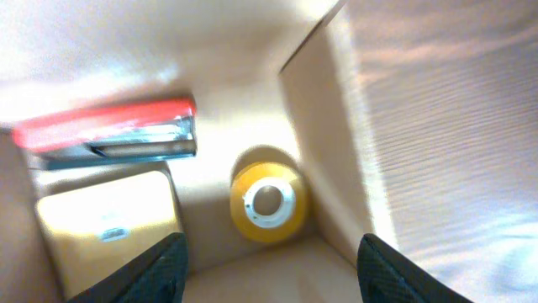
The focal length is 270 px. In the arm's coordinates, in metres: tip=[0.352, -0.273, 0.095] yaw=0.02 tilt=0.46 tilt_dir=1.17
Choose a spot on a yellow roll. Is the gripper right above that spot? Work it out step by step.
Yellow roll: pixel (270, 228)
Where the gripper would land: (242, 194)
Gap right in the picture ≈ 0.020 m
Gap up in the picture ≈ -0.024 m
Picture right, in the arm's axes = (cos(yaw), sin(yaw)) = (cos(0.02), sin(0.02)) = (1.000, 0.020)
Picture up, in the arm's axes = (-sin(yaw), cos(yaw)) = (-0.020, 1.000)
Move = gap right × picture right + gap up × picture up = 0.020 × (1.000, 0.020) + (-0.024) × (-0.020, 1.000) = (0.020, -0.024) m
Goal = tip + move = (0.352, -0.273) + (0.020, -0.024) = (0.372, -0.297) m
Distance to move = √(0.020² + (-0.024)²) = 0.031 m
Lined up (within 0.02 m)? 0.031 ≥ 0.02, so no
